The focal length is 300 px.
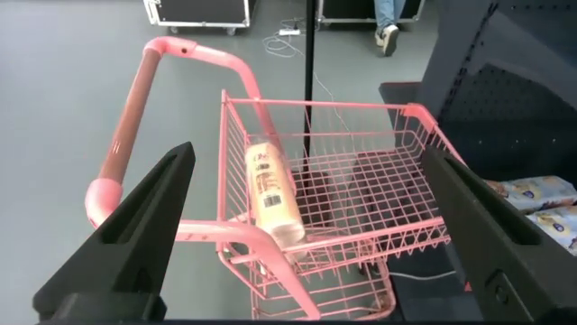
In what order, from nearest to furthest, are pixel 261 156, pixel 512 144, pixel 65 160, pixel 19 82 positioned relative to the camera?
1. pixel 261 156
2. pixel 512 144
3. pixel 65 160
4. pixel 19 82

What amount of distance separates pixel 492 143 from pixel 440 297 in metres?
0.552

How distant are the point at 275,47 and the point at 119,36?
4.504 feet

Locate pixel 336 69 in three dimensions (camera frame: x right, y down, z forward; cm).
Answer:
(35.7, -72.9, 221.2)

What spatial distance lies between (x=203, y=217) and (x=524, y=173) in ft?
4.021

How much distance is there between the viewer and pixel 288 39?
253.4cm

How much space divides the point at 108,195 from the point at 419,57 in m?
2.501

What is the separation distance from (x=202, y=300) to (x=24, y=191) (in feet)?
3.809

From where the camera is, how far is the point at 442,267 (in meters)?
1.049

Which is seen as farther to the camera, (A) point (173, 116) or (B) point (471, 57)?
(A) point (173, 116)

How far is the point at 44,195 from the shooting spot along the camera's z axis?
147.5cm

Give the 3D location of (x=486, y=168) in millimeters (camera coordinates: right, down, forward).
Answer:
(563, 4, 842)

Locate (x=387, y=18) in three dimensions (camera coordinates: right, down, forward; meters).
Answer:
(0.747, -1.126, 2.243)

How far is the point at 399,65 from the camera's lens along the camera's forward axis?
2247 millimetres

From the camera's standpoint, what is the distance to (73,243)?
4.304 feet

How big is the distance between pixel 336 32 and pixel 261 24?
2.320 feet

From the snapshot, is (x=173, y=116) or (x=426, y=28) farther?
(x=426, y=28)

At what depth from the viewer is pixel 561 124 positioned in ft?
2.413

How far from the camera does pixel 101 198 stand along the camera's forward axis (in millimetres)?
327

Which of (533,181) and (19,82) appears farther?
(19,82)

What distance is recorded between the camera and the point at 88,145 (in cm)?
169.6

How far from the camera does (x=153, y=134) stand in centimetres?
176.3

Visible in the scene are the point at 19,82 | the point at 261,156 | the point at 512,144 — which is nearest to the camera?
the point at 261,156
